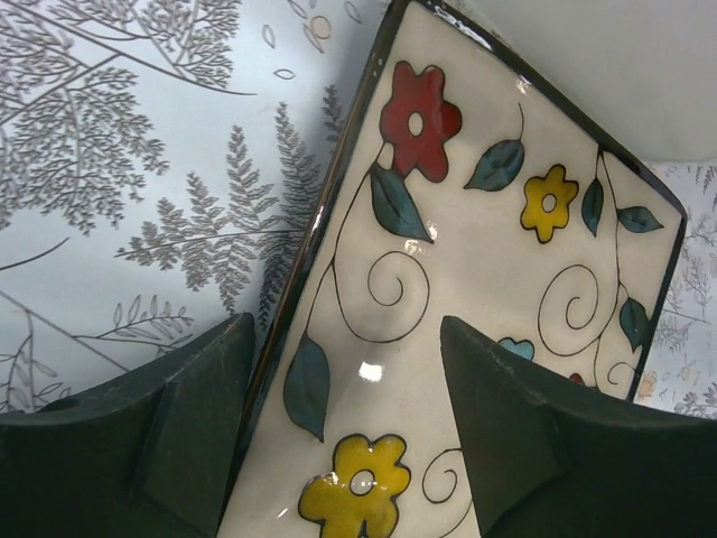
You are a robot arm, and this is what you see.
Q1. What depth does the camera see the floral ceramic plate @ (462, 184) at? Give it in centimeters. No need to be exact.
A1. 17 cm.

